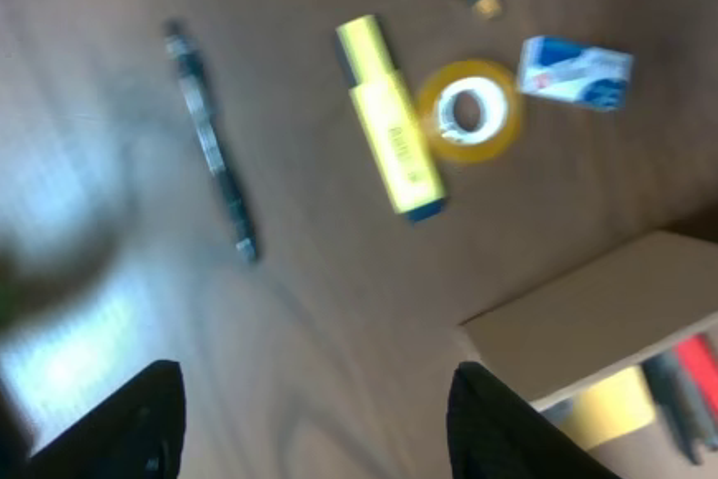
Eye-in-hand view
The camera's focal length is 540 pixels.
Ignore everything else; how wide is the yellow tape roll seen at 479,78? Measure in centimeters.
Something like 5.3 cm.
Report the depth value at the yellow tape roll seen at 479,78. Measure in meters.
Roughly 0.289 m.
